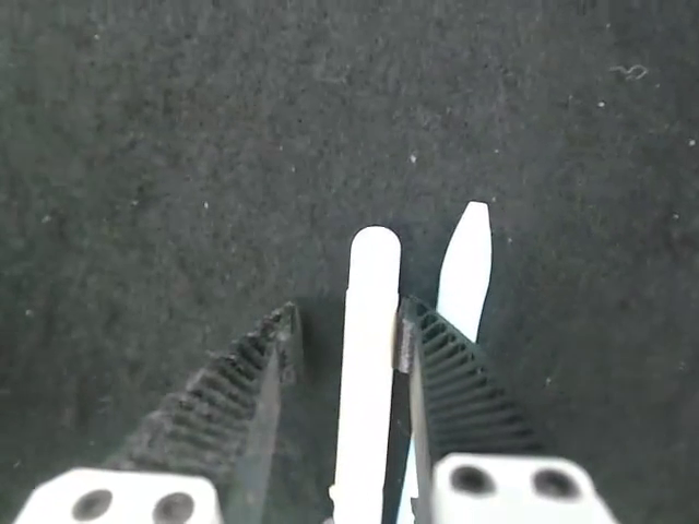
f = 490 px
Estimate depth: the white stick near (369,328). [mm] Reply in plain English. -> The camera is 123 mm from the white stick near (369,328).
In the actual world, the white stick near (369,328) is how far from point (125,173)? [mm] Reply in plain English. -> Roughly 69 mm.
Please tell me the depth of point (125,173) as seen from the camera. [mm] Reply in plain English. -> Depth: 117 mm.
Camera distance of point (636,26)? [mm] Reply in plain English. -> 115 mm or so.
Is the camera more than 300 mm away from point (97,287)? True or false? -> false
